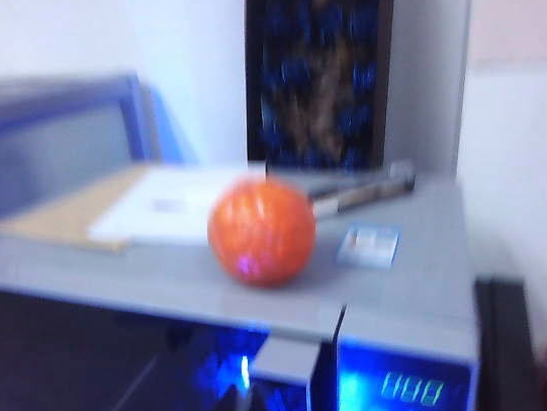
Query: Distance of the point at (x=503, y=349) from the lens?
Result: Approx. 51.2cm.
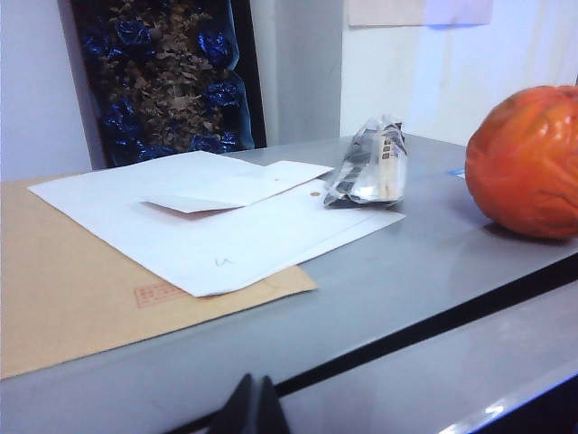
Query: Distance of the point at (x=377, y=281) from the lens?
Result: Approx. 17.2cm.
